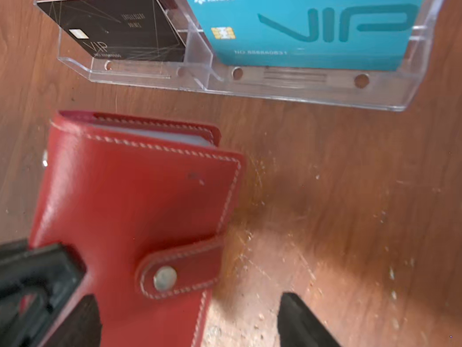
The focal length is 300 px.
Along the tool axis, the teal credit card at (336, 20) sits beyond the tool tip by 6.1 cm.
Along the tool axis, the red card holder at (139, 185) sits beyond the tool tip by 2.6 cm.
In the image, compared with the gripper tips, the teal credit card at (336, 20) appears higher.
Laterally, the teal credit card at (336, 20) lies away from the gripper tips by 5.9 cm to the right.
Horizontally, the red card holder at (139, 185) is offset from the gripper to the left.
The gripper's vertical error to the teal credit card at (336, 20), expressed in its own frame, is 7.5 cm up.
